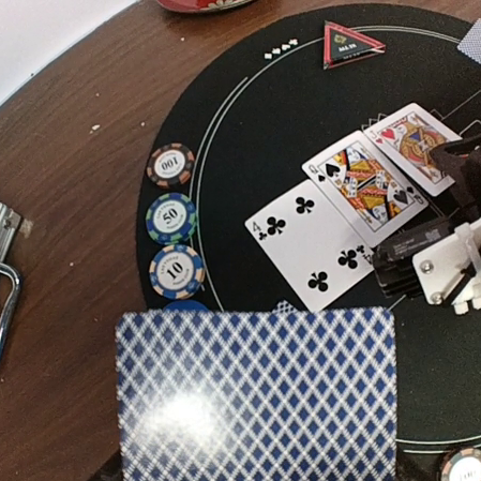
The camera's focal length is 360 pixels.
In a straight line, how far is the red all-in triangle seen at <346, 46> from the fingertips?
The gap is 344 mm.
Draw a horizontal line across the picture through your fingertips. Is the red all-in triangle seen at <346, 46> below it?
No.
